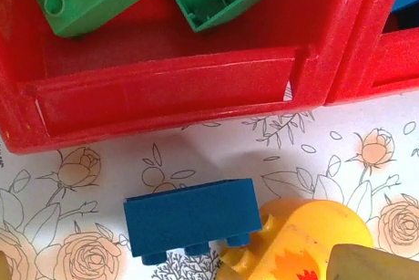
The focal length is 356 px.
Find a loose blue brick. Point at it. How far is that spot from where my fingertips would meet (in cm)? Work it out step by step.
Where the fingertips would meet: at (168, 265), depth ≈ 9.4 cm
Loose blue brick: at (192, 219), depth ≈ 12.5 cm
Ahead = object depth - fingertip depth = 12.5 - 9.4 = 3.1 cm
Right of the fingertips ≈ 0.9 cm
Down from the fingertips ≈ -0.5 cm
Total distance = sqrt(ahead^2 + right^2 + down^2) = sqrt(3.1^2 + 0.9^2 + (-0.5)^2) = 3.3 cm
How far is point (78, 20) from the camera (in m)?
0.14
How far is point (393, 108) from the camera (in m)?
0.17
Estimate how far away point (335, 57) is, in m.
0.12
